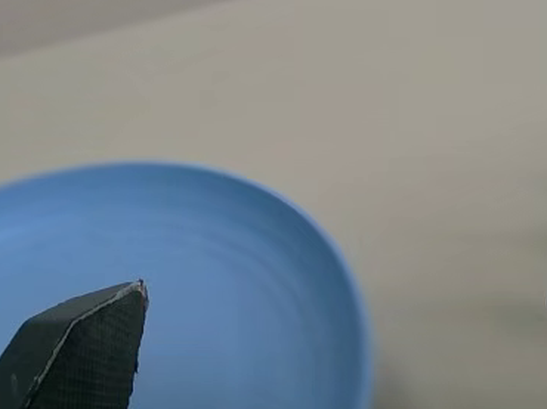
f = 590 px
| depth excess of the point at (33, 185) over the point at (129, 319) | 14.7 cm |
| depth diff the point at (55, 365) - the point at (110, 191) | -17.0 cm |
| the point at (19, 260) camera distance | 22.0 cm |
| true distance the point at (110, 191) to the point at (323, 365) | 12.3 cm |
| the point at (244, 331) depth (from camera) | 17.6 cm |
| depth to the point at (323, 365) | 15.8 cm |
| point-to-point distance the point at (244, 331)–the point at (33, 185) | 11.9 cm |
